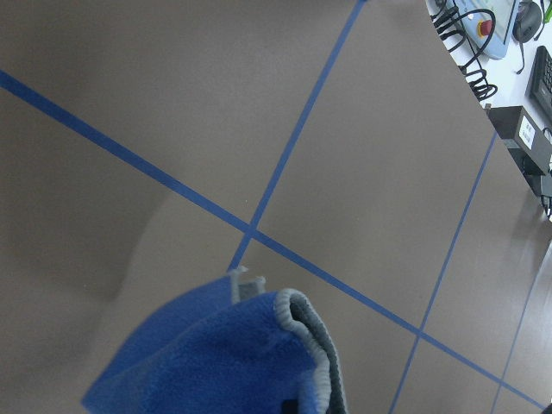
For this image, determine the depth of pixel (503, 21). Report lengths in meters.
0.893 m or so.
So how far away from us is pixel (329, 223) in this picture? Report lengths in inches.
Close to 20.8 in.
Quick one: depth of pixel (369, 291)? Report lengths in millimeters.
Close to 590 mm.
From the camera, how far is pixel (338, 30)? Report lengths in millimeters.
That's 503 mm.
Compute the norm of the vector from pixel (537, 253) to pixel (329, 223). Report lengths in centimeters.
64.2 cm
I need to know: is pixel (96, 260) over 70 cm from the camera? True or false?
False
